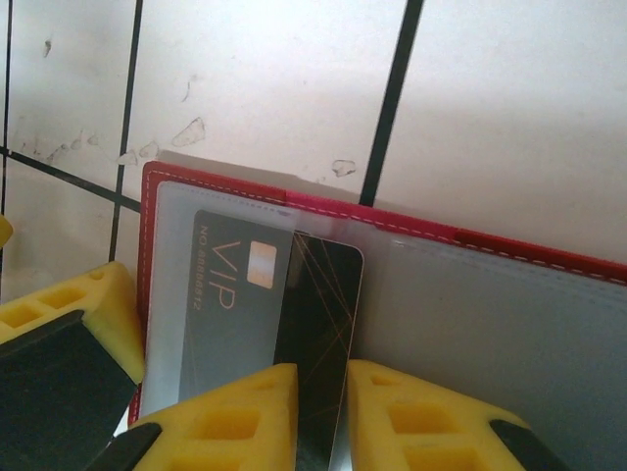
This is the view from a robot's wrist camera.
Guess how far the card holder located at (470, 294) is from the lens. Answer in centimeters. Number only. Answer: 8
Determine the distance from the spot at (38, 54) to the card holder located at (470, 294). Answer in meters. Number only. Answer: 0.20
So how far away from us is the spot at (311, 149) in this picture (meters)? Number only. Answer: 0.10
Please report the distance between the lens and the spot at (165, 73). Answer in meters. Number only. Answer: 0.13
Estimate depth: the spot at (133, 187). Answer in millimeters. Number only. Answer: 141
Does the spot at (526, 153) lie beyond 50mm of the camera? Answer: Yes.
